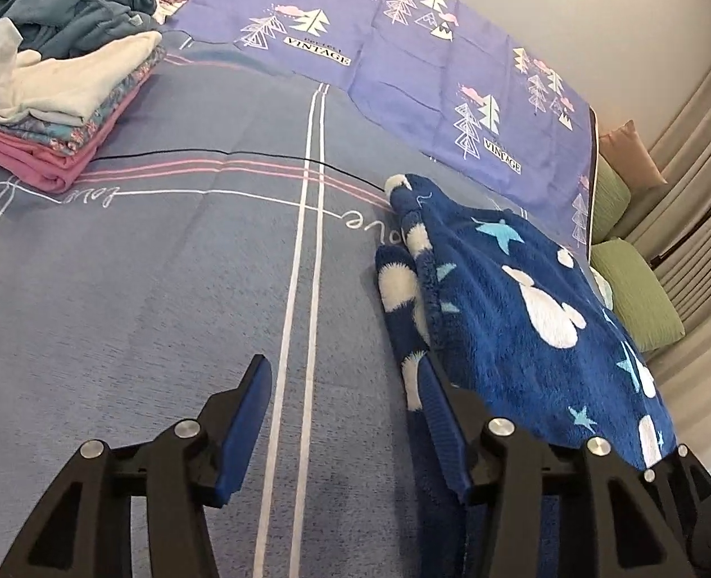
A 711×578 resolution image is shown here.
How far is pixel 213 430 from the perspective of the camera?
0.08 m

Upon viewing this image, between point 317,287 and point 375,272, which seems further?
point 375,272

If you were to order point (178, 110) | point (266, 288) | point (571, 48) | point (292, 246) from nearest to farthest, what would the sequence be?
point (266, 288), point (292, 246), point (178, 110), point (571, 48)

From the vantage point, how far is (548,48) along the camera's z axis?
1006 millimetres

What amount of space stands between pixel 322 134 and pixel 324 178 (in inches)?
3.94

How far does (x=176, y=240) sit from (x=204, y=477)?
0.551 ft

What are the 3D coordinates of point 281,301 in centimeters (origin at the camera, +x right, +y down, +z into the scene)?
(-3.9, 0.7, 18.3)

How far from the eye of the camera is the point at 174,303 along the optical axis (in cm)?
16.4

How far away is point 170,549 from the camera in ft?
0.14

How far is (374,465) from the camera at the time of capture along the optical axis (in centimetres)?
14.1

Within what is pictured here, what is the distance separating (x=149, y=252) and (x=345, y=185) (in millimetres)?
166

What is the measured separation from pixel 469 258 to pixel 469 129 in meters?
0.79

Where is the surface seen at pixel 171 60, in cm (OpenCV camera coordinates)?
(-30.8, -38.0, 42.7)

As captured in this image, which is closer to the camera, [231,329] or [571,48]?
[231,329]

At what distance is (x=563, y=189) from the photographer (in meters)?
1.02

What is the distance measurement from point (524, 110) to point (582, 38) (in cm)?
59.3

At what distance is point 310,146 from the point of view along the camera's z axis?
0.32m

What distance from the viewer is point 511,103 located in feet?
3.12

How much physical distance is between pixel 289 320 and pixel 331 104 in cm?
38.3

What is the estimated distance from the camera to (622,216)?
132.7 cm

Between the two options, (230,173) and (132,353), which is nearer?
(132,353)

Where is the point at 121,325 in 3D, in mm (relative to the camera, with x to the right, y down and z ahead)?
(-118, 19, 146)

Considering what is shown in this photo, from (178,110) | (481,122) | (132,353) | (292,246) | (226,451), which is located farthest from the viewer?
(481,122)
